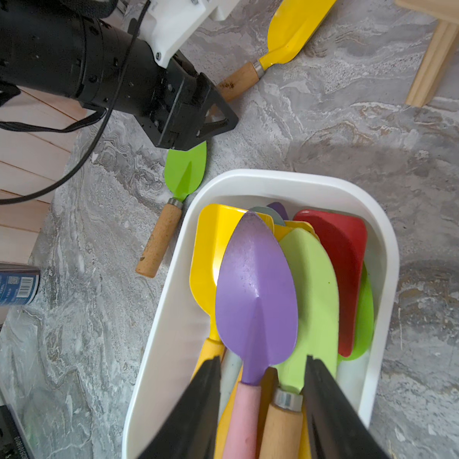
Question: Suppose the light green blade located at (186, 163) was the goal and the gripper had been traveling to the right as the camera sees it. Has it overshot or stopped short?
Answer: Overshot

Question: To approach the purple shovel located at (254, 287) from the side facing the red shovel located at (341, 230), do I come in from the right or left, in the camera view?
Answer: Right

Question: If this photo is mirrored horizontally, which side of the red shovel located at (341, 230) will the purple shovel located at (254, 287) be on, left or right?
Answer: Right

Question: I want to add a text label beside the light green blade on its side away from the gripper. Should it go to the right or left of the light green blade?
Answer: Left

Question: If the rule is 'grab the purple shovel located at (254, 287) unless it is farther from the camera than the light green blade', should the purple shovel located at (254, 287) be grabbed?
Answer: Yes

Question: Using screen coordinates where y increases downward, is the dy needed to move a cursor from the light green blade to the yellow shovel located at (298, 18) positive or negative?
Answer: Negative

